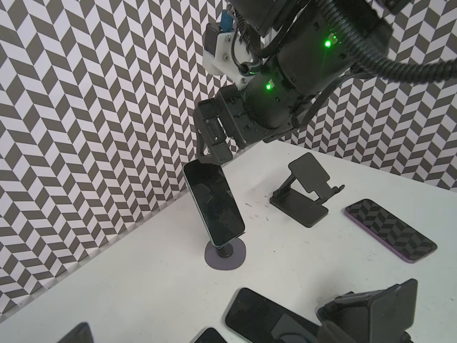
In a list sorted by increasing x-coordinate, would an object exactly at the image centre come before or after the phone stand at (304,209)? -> before
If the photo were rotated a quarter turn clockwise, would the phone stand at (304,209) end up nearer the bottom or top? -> bottom
